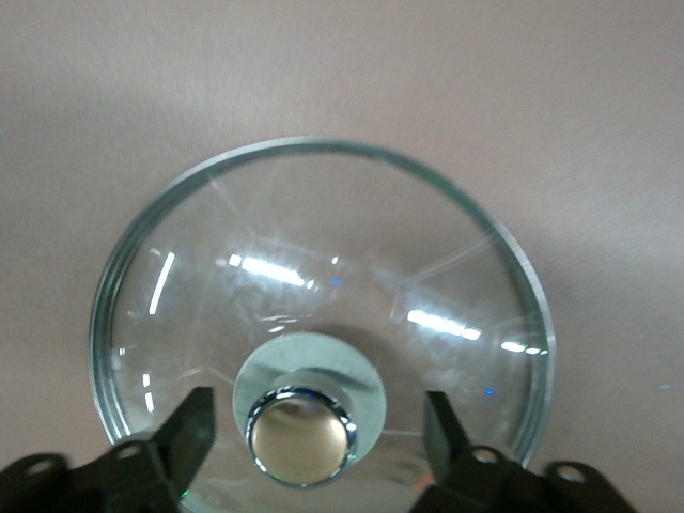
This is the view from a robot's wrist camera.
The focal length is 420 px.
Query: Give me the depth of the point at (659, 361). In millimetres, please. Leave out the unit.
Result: 211
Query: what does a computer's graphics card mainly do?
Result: renders images for the display
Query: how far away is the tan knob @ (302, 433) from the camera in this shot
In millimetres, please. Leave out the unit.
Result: 156
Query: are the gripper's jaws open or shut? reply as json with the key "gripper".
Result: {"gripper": "open"}
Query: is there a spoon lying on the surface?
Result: no, there's no spoon in view.
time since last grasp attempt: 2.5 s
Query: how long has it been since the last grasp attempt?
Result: 2.5 s
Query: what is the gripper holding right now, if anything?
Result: nothing, its jaws are apart
